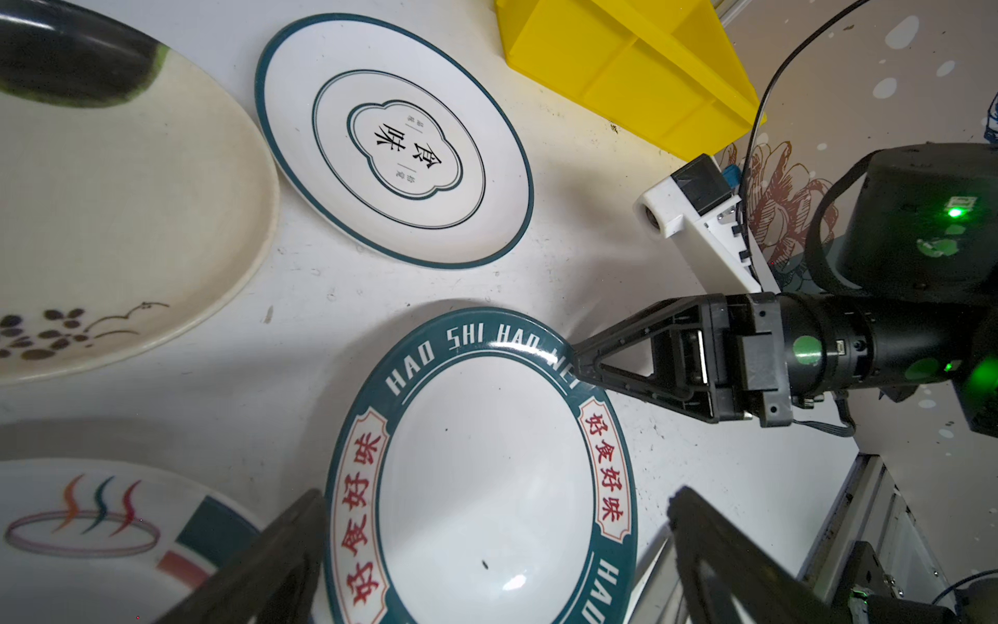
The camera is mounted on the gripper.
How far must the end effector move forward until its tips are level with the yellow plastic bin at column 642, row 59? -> Roughly 35 centimetres ahead of the tips.
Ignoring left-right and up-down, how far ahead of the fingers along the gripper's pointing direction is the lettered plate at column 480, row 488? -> I'd say 6 centimetres.
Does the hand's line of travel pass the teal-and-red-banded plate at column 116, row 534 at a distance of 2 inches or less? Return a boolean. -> false
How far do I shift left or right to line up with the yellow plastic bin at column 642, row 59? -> Something like 15 centimetres right.
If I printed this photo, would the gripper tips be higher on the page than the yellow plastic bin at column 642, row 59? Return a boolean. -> False.
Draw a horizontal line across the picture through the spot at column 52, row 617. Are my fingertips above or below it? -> In the picture, the fingertips are above the spot at column 52, row 617.
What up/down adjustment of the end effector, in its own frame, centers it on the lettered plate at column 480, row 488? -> It's 8 centimetres down in the gripper's frame.
